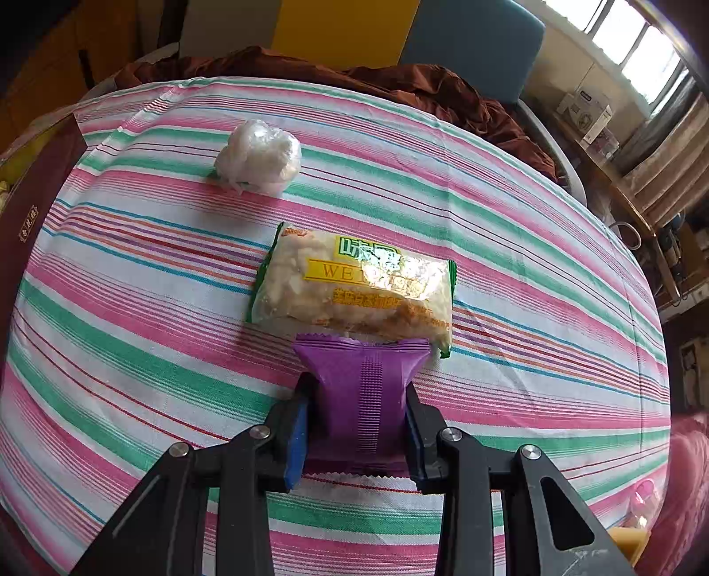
<question>How far is the purple packet near column 361, row 398 away from the point at column 372, row 442?</question>
<answer>A straight line from the purple packet near column 361, row 398 to the point at column 372, row 442 would be 17 mm long.</answer>
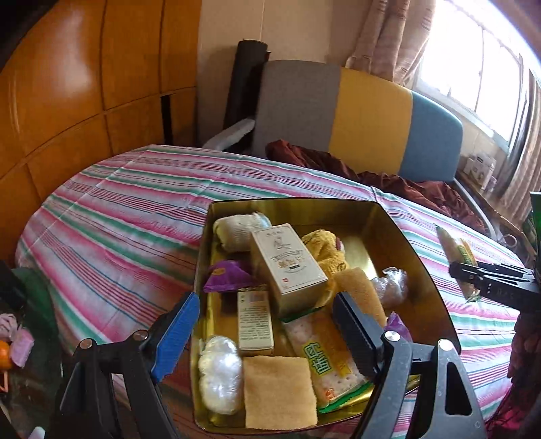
<question>How far is the purple packet near column 227, row 275 away from the beige carton near column 287, row 263?</question>
<answer>A straight line from the purple packet near column 227, row 275 to the beige carton near column 287, row 263 would be 64 mm long.</answer>
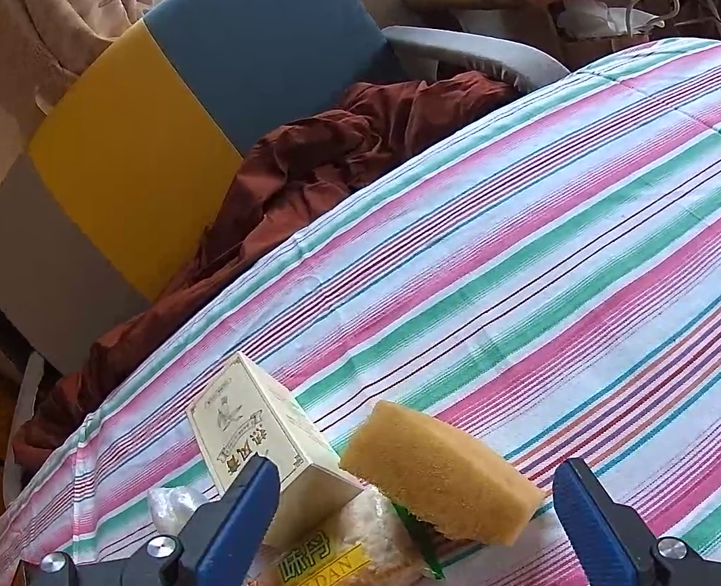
<question>How far is the yellow sponge near column 440, row 480 away from the cream box near column 261, row 429?</question>
<answer>A straight line from the yellow sponge near column 440, row 480 to the cream box near column 261, row 429 would be 98 mm long.</answer>
